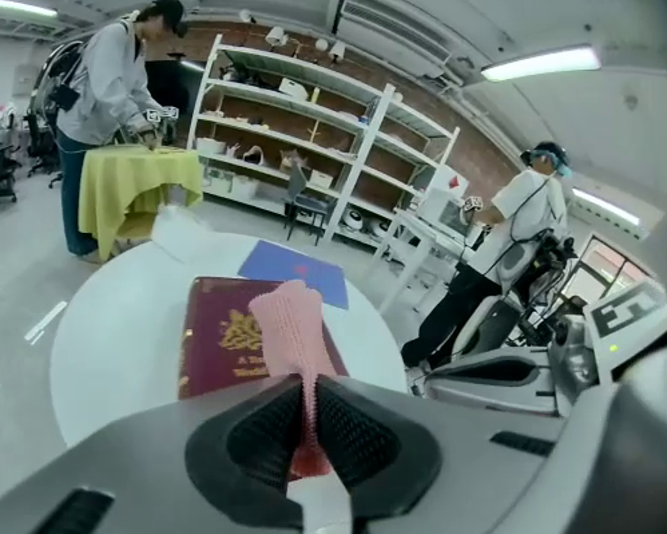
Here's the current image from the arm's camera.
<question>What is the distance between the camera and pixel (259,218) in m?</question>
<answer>2.31 meters</answer>
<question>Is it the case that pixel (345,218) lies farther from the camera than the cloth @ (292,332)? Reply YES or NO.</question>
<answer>YES</answer>
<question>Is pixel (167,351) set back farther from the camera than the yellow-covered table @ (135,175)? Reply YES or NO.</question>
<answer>NO</answer>
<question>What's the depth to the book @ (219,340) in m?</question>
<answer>0.16 meters</answer>
